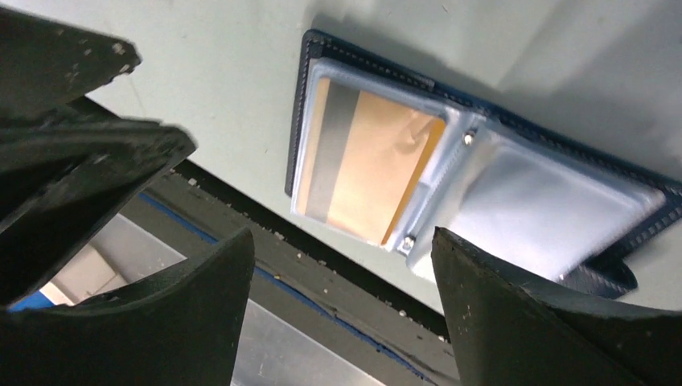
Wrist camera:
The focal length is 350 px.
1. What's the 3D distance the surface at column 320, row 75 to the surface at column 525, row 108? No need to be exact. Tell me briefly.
Best guess: 79 mm.
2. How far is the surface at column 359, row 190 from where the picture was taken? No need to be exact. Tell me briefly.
172 mm from the camera.
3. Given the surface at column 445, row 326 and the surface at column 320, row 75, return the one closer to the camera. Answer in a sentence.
The surface at column 320, row 75 is the nearer one.
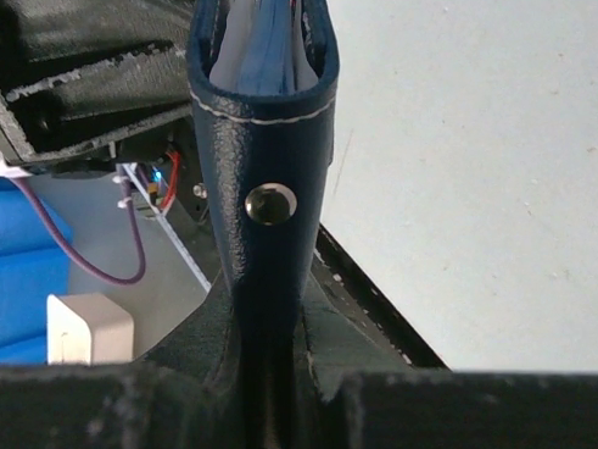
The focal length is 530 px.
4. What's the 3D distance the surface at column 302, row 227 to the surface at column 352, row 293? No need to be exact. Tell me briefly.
Best guess: 327 mm.
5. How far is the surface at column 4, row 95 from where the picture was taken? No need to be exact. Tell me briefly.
140 mm from the camera.
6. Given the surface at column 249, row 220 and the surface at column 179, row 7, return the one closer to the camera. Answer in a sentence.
The surface at column 249, row 220 is the nearer one.
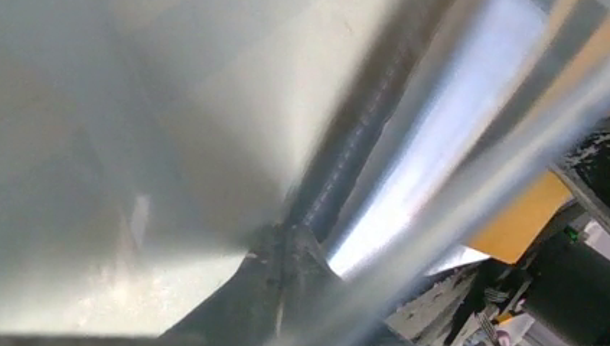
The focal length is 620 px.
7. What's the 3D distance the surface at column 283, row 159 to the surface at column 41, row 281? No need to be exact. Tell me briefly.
Best guess: 55 mm.
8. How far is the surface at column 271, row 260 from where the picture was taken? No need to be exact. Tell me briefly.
121 mm from the camera.
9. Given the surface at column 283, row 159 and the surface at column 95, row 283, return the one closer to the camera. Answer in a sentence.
The surface at column 95, row 283 is the nearer one.
